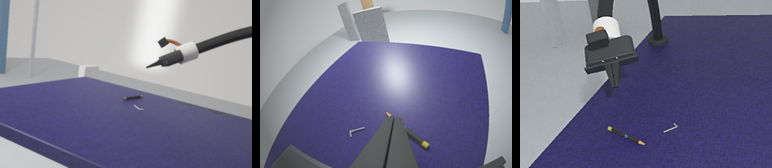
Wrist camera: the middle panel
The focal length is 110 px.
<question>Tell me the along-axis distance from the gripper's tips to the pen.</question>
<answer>2.7in</answer>
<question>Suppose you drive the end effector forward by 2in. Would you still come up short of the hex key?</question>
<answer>yes</answer>
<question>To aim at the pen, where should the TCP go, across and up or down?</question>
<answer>1.0in right, 3.6in down</answer>
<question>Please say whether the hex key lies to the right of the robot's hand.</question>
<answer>no</answer>
